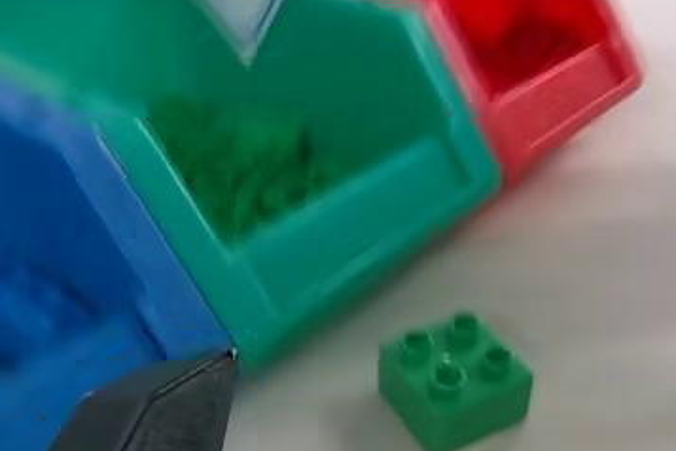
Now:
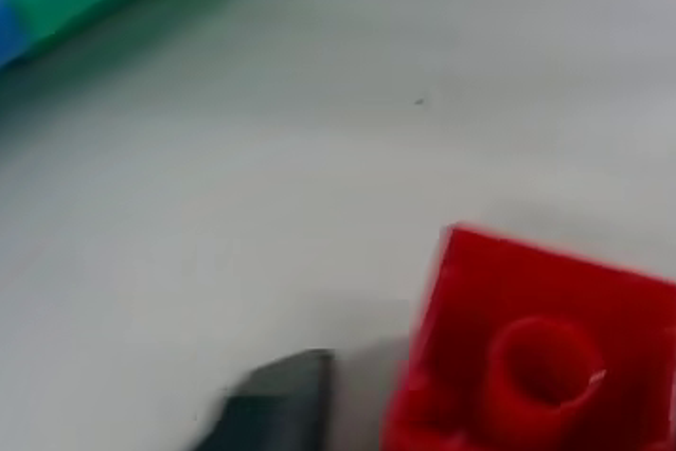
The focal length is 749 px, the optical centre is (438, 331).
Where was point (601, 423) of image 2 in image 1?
out of view
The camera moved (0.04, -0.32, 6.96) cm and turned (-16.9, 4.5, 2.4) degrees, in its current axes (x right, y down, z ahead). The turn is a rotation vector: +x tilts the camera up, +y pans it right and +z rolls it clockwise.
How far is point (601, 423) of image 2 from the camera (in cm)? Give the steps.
Match in image 1: out of view, so can't triangulate
Depth ≈ 9.7 cm
